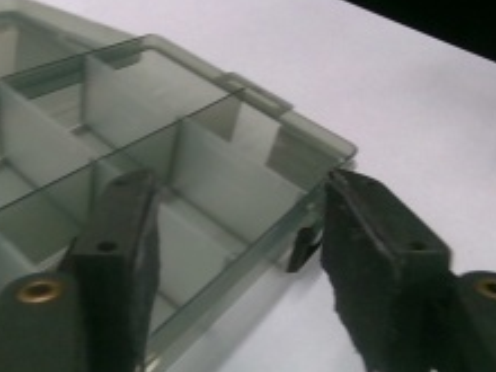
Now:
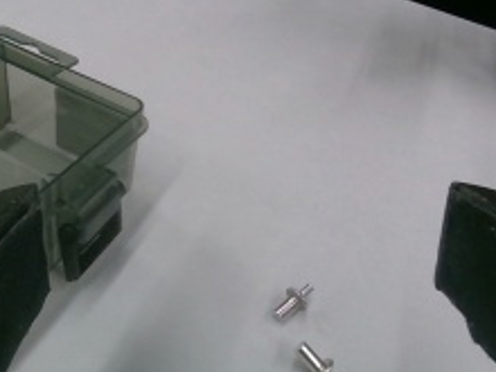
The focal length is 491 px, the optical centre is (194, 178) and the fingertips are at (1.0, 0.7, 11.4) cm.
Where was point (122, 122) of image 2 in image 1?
[335, 161]
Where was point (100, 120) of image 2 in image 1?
[313, 156]
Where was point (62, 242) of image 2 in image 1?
[297, 241]
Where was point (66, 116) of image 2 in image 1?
[282, 148]
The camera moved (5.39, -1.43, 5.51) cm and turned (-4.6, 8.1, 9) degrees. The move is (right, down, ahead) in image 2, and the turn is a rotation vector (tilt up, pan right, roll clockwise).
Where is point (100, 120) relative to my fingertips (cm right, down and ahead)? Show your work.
In image 1: (313, 156)
Lens distortion: small
With the camera's turn undone = (313, 156) rotated by (4.6, -8.1, -9) degrees = (235, 105)
Disparity in x = 235 - 100 = 135 px
Pixels from centre = 235 - 194 = 41 px
Depth = (focal length × move right - pixels from centre × move ahead) / disparity = (491 × 5.39 - 41 × 5.51) / 135 = (2646.49 - 225.91) / 135 = 2420.58 / 135 = 17.9 cm
Right of the camera = (x - centre x) × depth / focal length = (100 - 194) × 17.9 / 491 = -3.4 cm
Down from the camera = (y - centre y) × depth / focal length = (120 - 178) × 17.9 / 491 = -2.1 cm
Offset = (right, down, depth) - fingertips = (-3.4, -2.1, 17.9) - (1.0, 0.7, 11.4) = (-4.4, -2.8, 6.5) cm
Between the fingers? no
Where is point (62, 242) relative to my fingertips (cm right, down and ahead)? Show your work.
In image 1: (297, 241)
Lens distortion: small
With the camera's turn undone = (297, 241) rotated by (4.6, -8.1, -9) degrees = (231, 189)
Disparity in x = 231 - 62 = 169 px
Pixels from centre = 231 - 194 = 37 px
Depth = (focal length × move right - pixels from centre × move ahead) / disparity = (491 × 5.39 - 37 × 5.51) / 169 = (2646.49 - 203.87) / 169 = 2442.62 / 169 = 14.5 cm
Right of the camera = (x - centre x) × depth / focal length = (62 - 194) × 14.5 / 491 = -3.9 cm
Down from the camera = (y - centre y) × depth / focal length = (242 - 178) × 14.5 / 491 = 1.9 cm
Offset = (right, down, depth) - fingertips = (-3.9, 1.9, 14.5) - (1.0, 0.7, 11.4) = (-4.9, 1.2, 3.1) cm
Between the fingers? no
